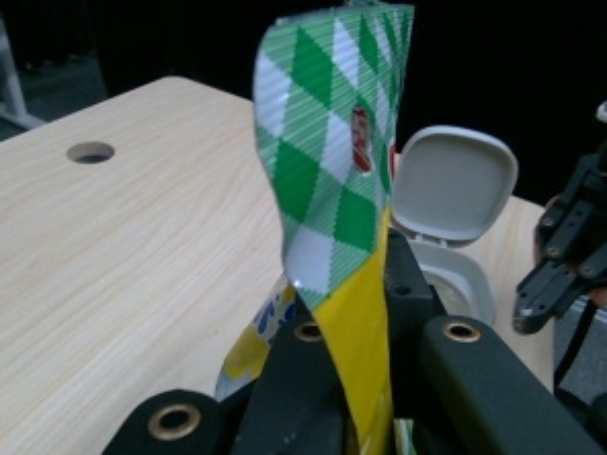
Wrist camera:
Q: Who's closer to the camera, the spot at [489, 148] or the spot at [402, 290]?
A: The spot at [402, 290] is closer.
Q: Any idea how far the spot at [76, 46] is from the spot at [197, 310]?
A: The distance is about 246.9 centimetres.
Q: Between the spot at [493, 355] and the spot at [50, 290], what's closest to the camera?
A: Should be the spot at [493, 355].
